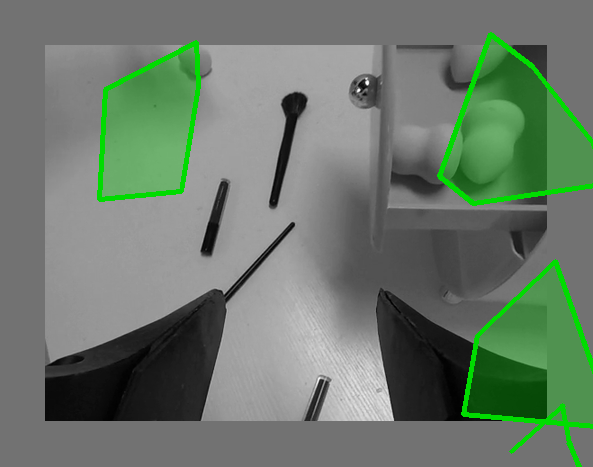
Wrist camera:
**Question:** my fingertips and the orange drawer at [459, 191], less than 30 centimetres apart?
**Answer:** Yes

